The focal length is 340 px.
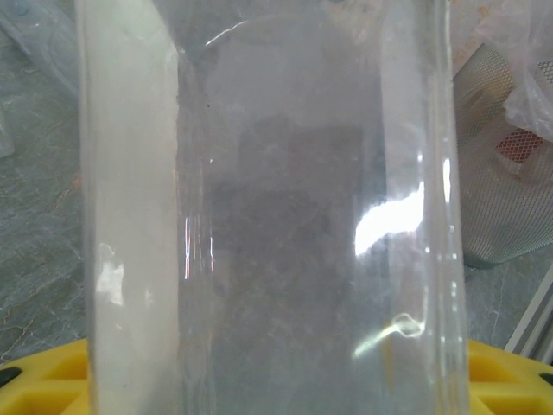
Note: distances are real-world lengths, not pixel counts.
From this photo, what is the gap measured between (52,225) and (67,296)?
60 mm

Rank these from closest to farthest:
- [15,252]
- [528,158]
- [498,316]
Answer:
[15,252] < [528,158] < [498,316]

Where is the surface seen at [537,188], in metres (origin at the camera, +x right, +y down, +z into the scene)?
(0.266, -0.019, 0.338)

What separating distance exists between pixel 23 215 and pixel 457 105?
411 millimetres

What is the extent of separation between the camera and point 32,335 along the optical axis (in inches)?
8.66

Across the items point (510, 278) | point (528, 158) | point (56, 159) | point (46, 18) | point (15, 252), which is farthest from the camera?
point (510, 278)

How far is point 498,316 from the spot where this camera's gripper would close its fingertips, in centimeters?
41.1

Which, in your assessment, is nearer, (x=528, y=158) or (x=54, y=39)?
(x=528, y=158)

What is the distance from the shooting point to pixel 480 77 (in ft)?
1.068

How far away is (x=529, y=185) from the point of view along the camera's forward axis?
0.340 meters

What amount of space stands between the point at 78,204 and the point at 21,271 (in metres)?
0.065

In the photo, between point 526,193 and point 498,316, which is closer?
point 526,193

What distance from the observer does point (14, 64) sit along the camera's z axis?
33.1 centimetres

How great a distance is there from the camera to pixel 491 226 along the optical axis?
15.43 inches

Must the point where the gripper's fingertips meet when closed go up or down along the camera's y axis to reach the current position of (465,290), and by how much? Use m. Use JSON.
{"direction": "down", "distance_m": 0.062}

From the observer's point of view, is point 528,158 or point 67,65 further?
point 67,65

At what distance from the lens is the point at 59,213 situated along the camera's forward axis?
0.885 ft

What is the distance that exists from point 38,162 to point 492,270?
0.525 meters

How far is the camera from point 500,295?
0.419 m

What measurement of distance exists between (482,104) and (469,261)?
0.658 feet

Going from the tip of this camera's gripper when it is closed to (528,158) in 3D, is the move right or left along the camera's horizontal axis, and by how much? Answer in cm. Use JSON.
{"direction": "right", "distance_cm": 24.5}

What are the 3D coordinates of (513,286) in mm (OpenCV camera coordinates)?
(314, 102, 437)

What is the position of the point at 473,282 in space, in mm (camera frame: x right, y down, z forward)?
(245, 90, 412)

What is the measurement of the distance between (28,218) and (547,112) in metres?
0.430

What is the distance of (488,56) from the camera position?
12.48 inches

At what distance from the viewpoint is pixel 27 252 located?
245 mm

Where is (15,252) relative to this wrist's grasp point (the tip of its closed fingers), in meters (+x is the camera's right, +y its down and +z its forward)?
(-0.187, -0.003, 0.149)
